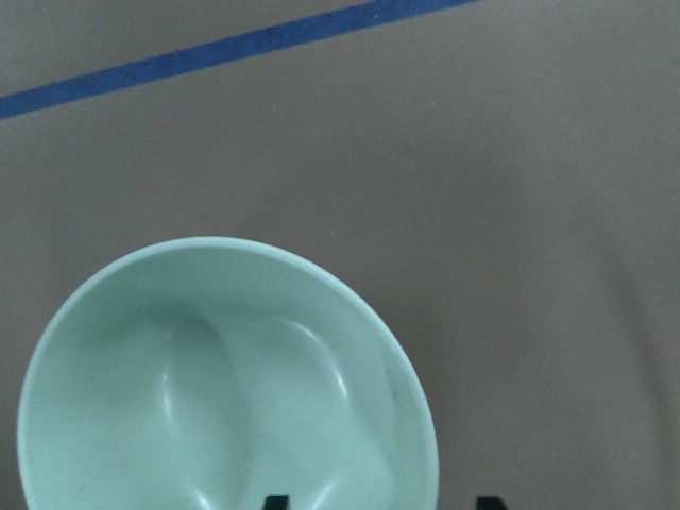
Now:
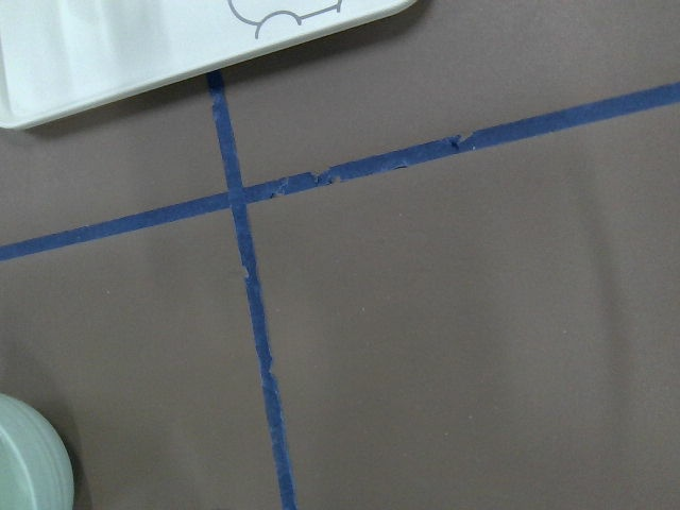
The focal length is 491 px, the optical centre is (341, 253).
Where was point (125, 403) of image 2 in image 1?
[470, 280]
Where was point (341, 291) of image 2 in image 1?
out of view
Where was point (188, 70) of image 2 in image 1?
out of view
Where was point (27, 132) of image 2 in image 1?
out of view
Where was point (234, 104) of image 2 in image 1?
out of view
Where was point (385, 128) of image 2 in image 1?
out of view
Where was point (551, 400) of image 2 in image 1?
out of view
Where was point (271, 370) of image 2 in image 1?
out of view
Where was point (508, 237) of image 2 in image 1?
out of view
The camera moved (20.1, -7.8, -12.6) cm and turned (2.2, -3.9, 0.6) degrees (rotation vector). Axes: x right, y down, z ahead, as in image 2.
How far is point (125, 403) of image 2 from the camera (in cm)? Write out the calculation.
Same point in image 1: (470, 280)
Lens distortion: small
Corrected for the turn = (470, 280) rotated by (-2.2, 3.9, -0.6) degrees = (507, 298)
Shift in x = 507 - 125 = 382 px
Pixels from centre = 507 - 341 = 166 px
Depth = (focal length * move right - pixels from centre * move ahead) / shift = (491 * 20.1 - 166 * (-12.6)) / 382 = (9869.1 - (-2091.6)) / 382 = 11960.7 / 382 = 31.3 cm
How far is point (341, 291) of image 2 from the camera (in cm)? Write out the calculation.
Same point in image 1: out of view, so can't triangulate
Depth by eye ~ 28.0 cm
